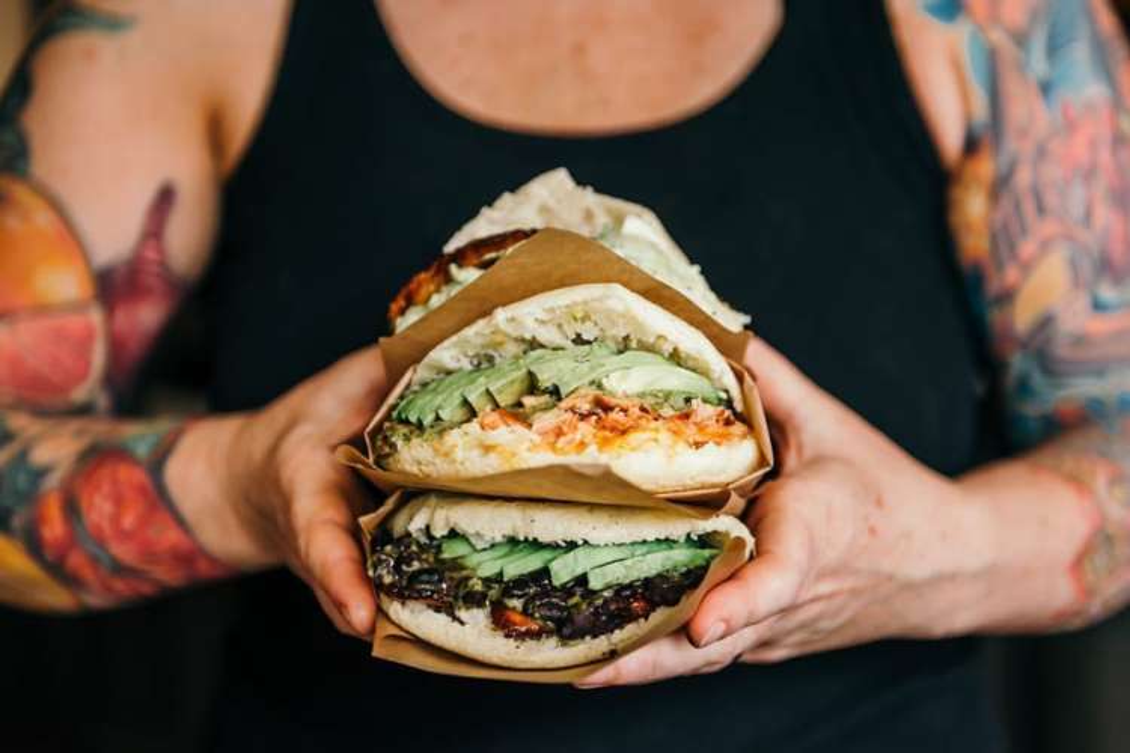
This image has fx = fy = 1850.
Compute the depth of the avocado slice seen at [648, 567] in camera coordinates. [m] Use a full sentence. Along the camera's viewing axis, the avocado slice seen at [648, 567] is 0.592 m out.
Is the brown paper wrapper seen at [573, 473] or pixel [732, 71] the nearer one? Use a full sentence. Between the brown paper wrapper seen at [573, 473] and pixel [732, 71], the one more in the foreground is the brown paper wrapper seen at [573, 473].
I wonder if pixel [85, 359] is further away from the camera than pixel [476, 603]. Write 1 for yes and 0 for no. 1
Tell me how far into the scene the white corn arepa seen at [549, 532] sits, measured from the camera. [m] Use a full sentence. The scene depth at the white corn arepa seen at [549, 532] is 0.592 m.
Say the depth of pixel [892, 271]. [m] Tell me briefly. The scene depth at pixel [892, 271] is 0.801 m.
